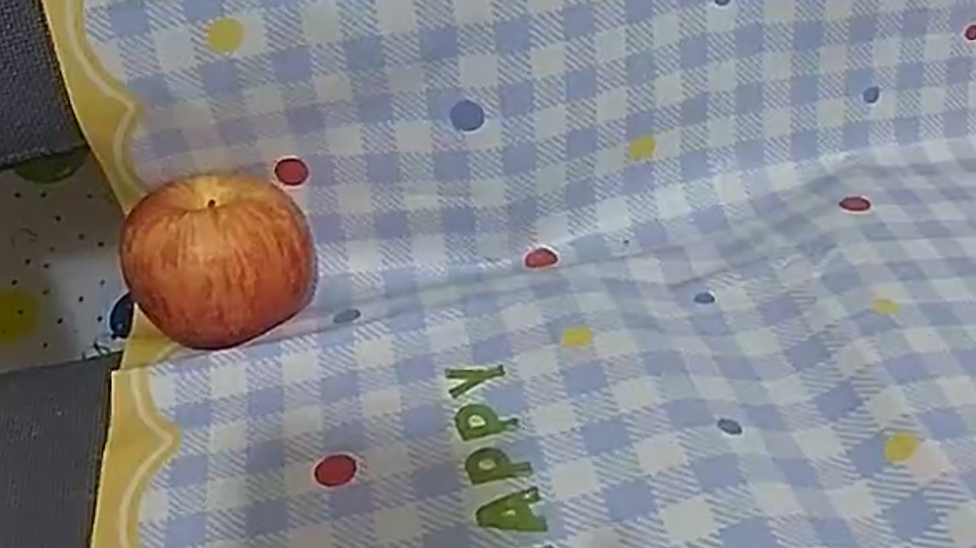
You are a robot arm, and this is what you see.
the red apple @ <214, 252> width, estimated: 7.9 centimeters
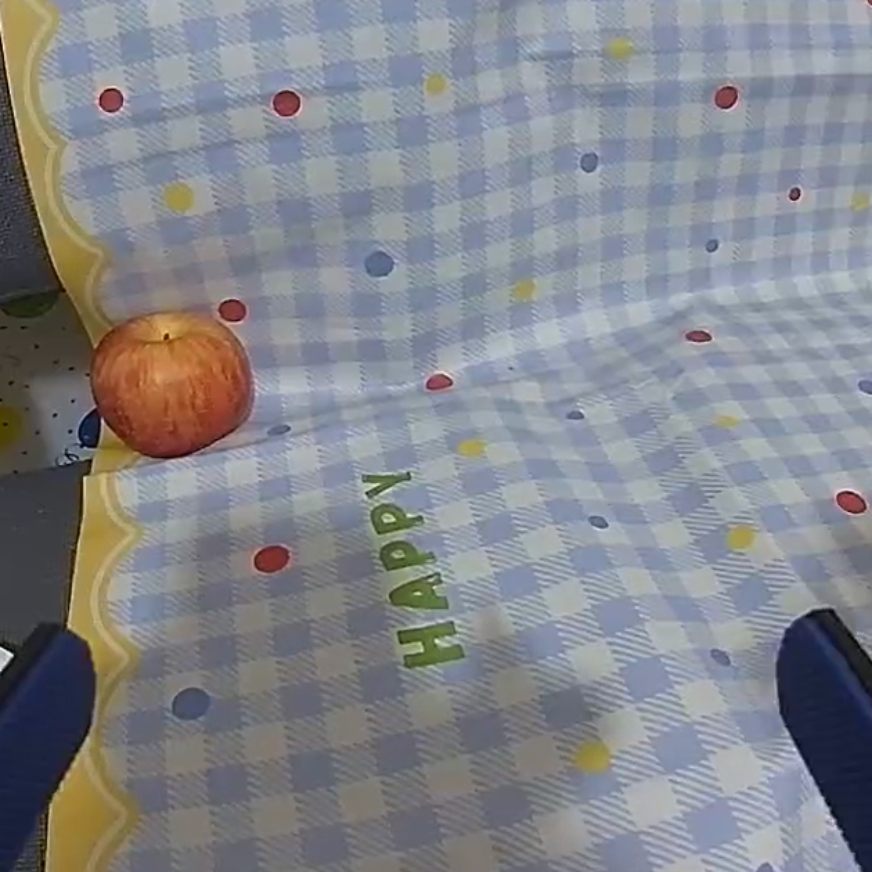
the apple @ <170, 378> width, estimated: 8.0 centimeters
